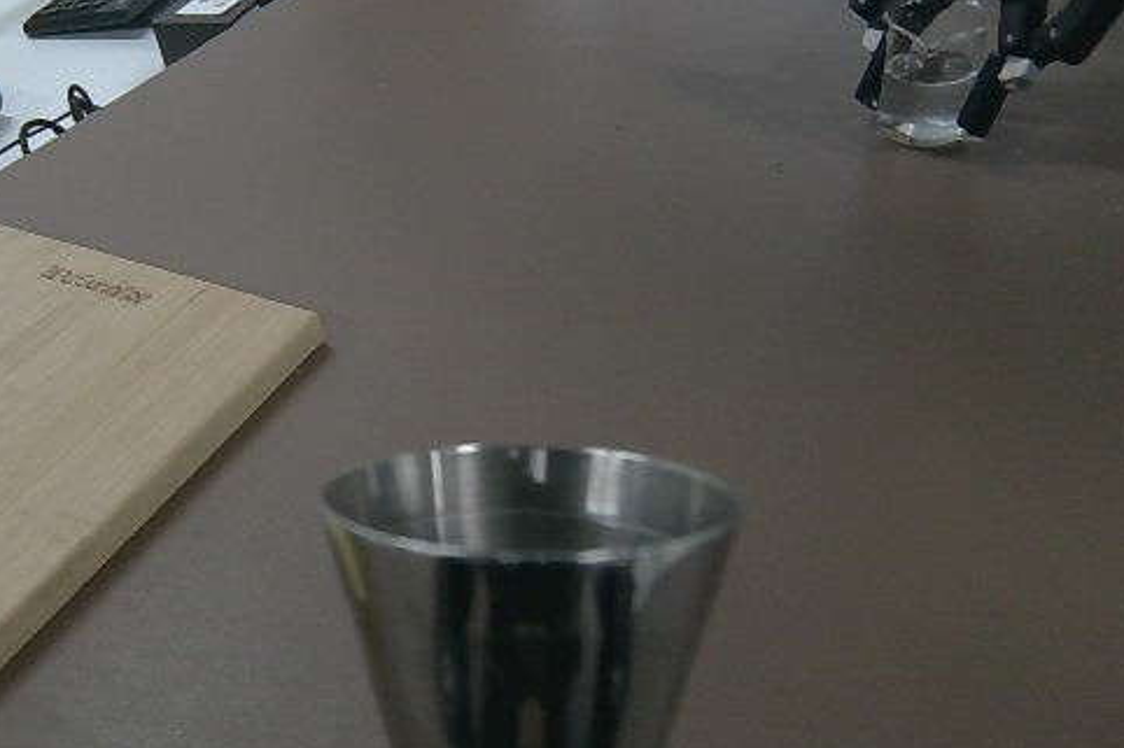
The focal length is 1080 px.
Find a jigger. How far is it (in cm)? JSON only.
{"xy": [530, 588], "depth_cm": 10.1}
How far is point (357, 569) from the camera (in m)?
0.110
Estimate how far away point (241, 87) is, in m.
0.732
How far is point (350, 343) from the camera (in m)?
0.491
